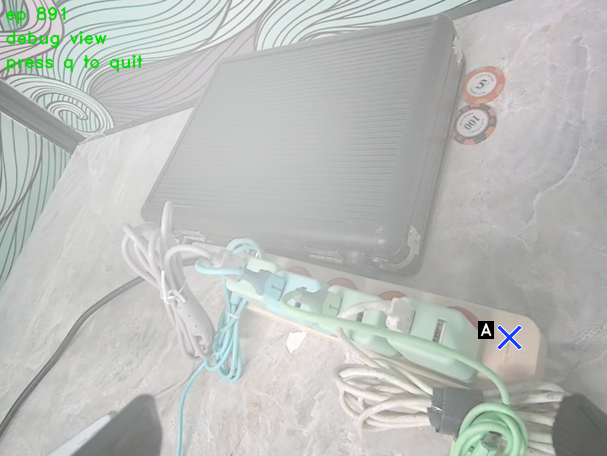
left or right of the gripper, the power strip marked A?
Right.

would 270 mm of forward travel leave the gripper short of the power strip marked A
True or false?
False.

